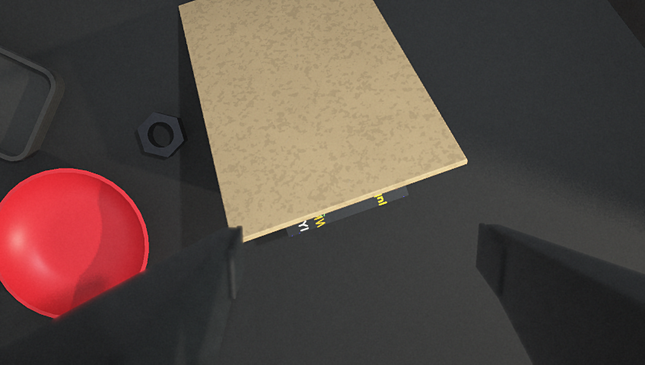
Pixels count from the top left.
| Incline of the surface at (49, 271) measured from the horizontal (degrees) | 26 degrees |
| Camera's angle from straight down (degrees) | 8 degrees |
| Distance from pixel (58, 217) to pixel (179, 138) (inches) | 5 inches |
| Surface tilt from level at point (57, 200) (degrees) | 25 degrees |
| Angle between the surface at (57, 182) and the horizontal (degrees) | 50 degrees |
